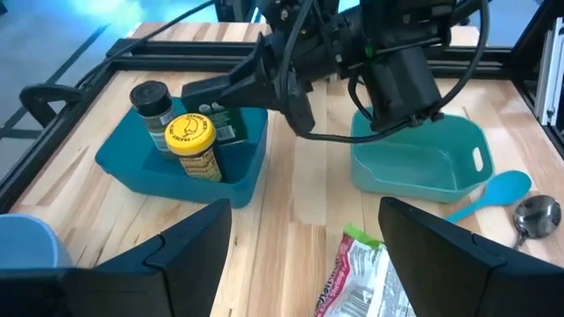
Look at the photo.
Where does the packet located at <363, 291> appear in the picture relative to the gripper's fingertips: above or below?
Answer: The packet located at <363, 291> appears below the gripper's fingertips in the picture.
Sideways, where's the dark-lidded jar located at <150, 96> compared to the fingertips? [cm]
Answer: Laterally, the dark-lidded jar located at <150, 96> lies away from the gripper tips by 16.6 cm to the left.
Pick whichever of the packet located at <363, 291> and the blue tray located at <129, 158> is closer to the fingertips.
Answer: If you compare the packet located at <363, 291> and the blue tray located at <129, 158>, the one nearest the gripper jaws is the packet.
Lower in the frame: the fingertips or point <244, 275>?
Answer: Point <244, 275> is lower in the frame.
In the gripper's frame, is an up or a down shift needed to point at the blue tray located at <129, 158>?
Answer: To aim directly at the blue tray located at <129, 158>, the end effector must shift, in its own frame, down.
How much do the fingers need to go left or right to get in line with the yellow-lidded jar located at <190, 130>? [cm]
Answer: For the fingers to line up with the yellow-lidded jar located at <190, 130>, the hand should shift 10.4 cm to the left.
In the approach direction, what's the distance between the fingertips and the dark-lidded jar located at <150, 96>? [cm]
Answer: The approach-axis offset between the TCP and the dark-lidded jar located at <150, 96> is 23.7 cm.
